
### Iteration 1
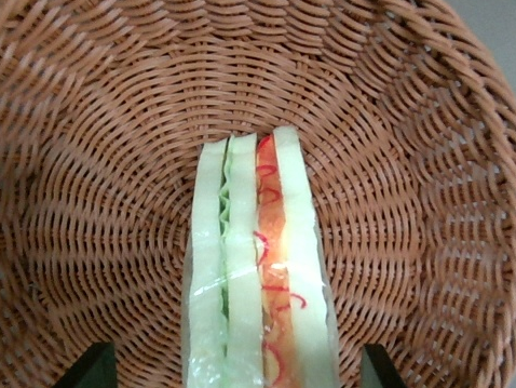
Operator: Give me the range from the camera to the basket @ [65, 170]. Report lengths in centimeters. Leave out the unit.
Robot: 22.7
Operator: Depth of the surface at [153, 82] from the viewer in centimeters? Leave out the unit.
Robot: 22.1
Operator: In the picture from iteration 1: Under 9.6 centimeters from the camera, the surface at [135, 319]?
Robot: no
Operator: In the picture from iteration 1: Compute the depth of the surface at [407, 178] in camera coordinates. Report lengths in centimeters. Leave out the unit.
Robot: 22.1

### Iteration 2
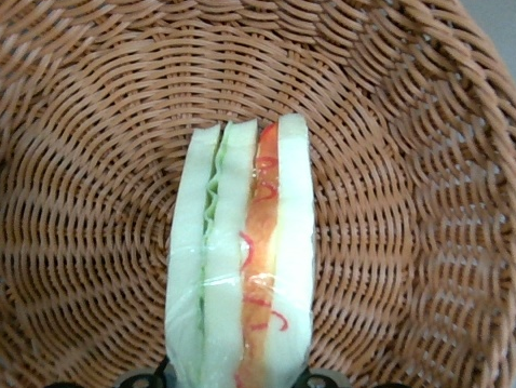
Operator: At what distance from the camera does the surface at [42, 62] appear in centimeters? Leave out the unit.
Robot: 20.4
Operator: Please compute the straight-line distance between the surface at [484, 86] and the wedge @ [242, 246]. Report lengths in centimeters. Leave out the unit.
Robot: 11.2
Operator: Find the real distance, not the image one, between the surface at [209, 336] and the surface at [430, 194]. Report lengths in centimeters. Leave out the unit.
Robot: 13.0
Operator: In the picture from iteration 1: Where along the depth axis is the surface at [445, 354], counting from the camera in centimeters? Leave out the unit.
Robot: 20.2
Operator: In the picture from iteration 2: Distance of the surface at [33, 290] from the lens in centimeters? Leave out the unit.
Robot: 21.8
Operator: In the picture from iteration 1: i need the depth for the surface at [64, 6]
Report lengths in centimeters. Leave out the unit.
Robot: 19.0
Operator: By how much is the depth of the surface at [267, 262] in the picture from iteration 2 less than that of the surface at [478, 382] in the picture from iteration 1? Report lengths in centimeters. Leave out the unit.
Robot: 4.7
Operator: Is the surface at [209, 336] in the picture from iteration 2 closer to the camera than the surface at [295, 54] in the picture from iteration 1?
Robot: yes
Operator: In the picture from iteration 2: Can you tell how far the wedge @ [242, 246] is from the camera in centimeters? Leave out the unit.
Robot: 13.9
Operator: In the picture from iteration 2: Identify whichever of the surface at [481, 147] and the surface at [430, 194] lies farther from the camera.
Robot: surface at [430, 194]
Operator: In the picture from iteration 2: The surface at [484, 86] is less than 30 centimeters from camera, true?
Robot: yes
